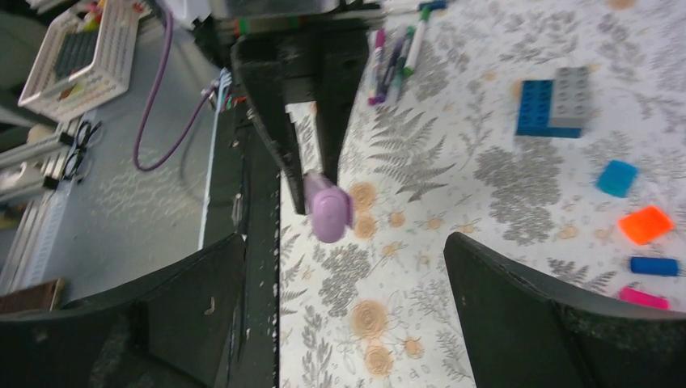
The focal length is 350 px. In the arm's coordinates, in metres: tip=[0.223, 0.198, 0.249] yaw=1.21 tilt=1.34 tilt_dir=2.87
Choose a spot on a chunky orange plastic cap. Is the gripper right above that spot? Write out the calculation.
Chunky orange plastic cap: pixel (644, 225)
Spot straight below the gripper: (344, 240)
Gap right in the picture ≈ 0.201 m
Gap up in the picture ≈ 0.066 m
Picture right, in the arm's axes = (cos(yaw), sin(yaw)) = (cos(1.21), sin(1.21)) = (0.353, 0.936)
Picture up, in the arm's axes = (-sin(yaw), cos(yaw)) = (-0.936, 0.353)
Move = gap right × picture right + gap up × picture up = 0.201 × (0.353, 0.936) + 0.066 × (-0.936, 0.353) = (0.009, 0.211) m
Goal = tip + move = (0.223, 0.198) + (0.009, 0.211) = (0.232, 0.409) m
Distance to move = √(0.009² + 0.211²) = 0.211 m
Lined up (within 0.02 m)? 0.211 ≥ 0.02, so no
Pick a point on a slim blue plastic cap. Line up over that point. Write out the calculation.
Slim blue plastic cap: pixel (616, 181)
Spot straight below the gripper: (344, 240)
Gap right in the picture ≈ 0.192 m
Gap up in the picture ≈ 0.112 m
Picture right, in the arm's axes = (cos(yaw), sin(yaw)) = (cos(1.21), sin(1.21)) = (0.353, 0.936)
Picture up, in the arm's axes = (-sin(yaw), cos(yaw)) = (-0.936, 0.353)
Move = gap right × picture right + gap up × picture up = 0.192 × (0.353, 0.936) + 0.112 × (-0.936, 0.353) = (-0.037, 0.219) m
Goal = tip + move = (0.223, 0.198) + (-0.037, 0.219) = (0.186, 0.417) m
Distance to move = √((-0.037)² + 0.219²) = 0.222 m
Lined up before the move (within 0.02 m)? 0.222 ≥ 0.02, so no
